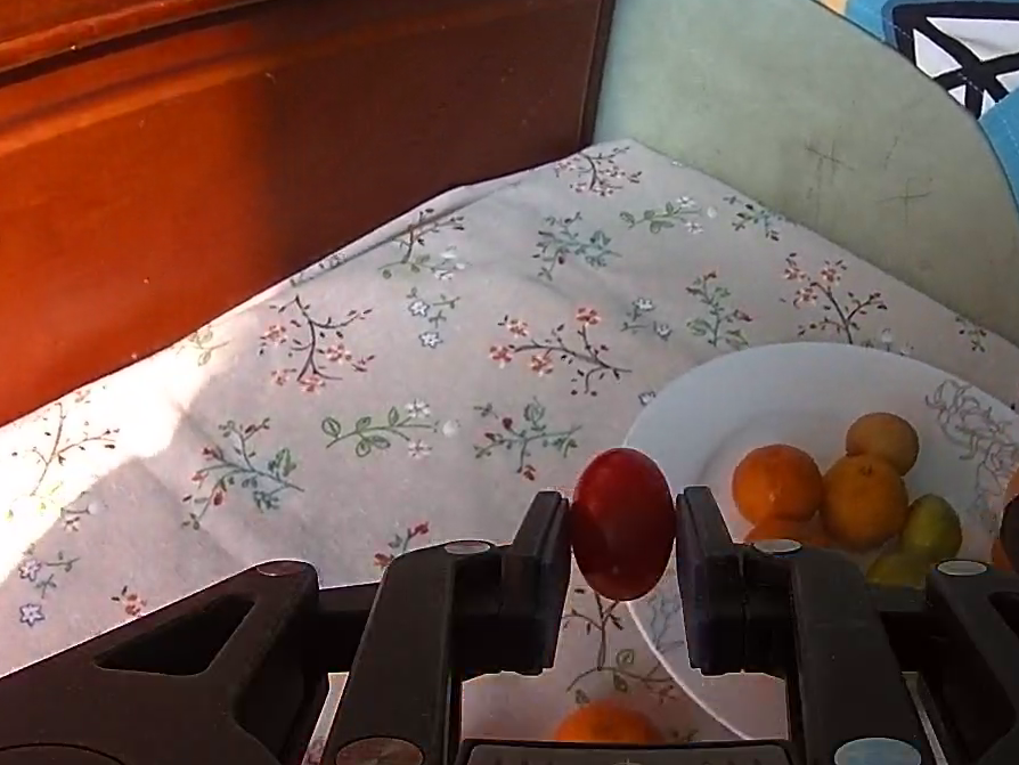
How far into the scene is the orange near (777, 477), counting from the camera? Its depth is about 29.1 cm.
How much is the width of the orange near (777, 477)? The orange near (777, 477): about 3.3 cm.
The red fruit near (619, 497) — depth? I'd say 15.3 cm.
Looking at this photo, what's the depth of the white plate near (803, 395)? About 35.6 cm from the camera.
